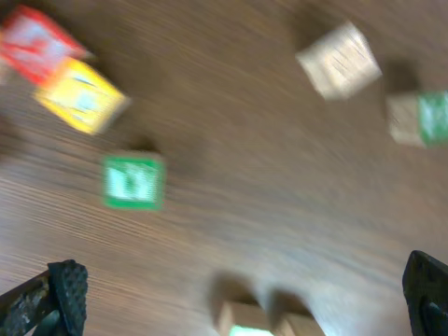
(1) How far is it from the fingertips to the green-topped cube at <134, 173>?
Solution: The gap is 10.6 centimetres.
